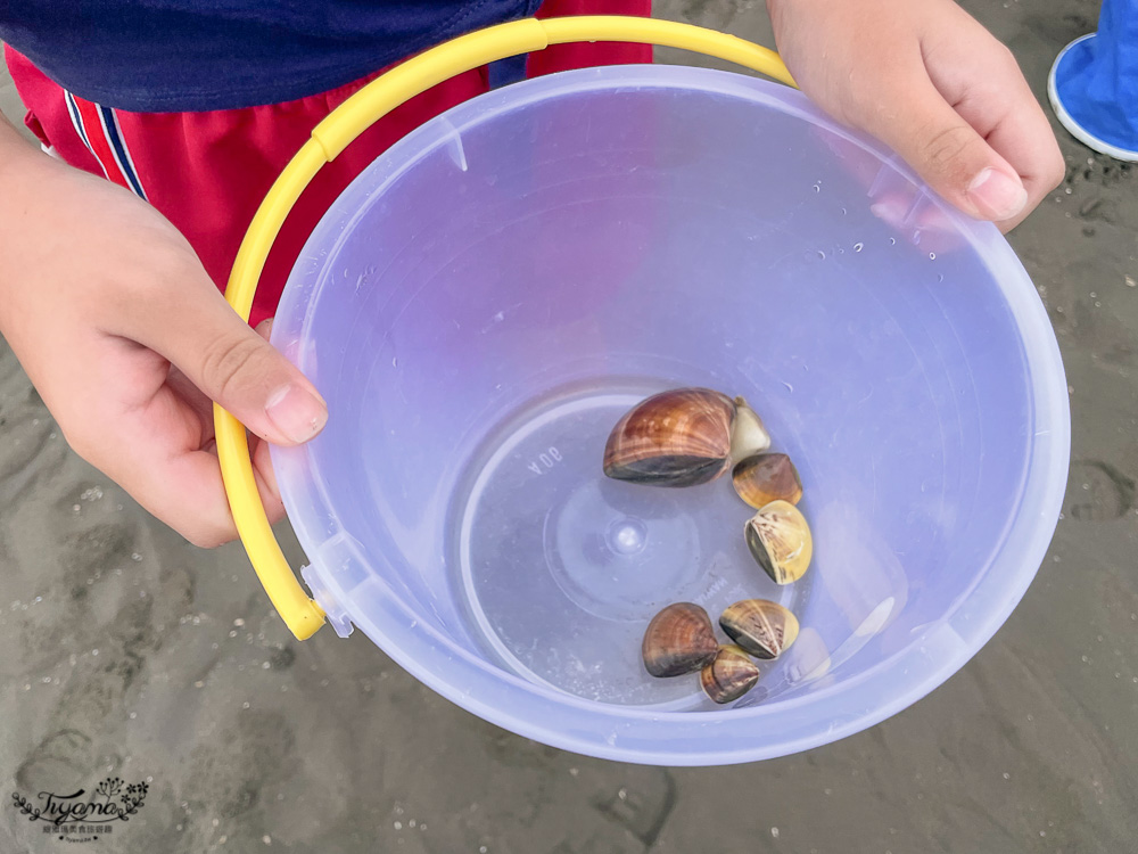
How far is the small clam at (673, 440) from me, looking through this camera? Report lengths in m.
The depth is 0.312 m.
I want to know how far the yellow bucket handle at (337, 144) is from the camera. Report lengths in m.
Approximately 0.251 m.
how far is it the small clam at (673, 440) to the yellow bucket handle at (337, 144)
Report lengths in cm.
About 12.7 cm, straight-line.
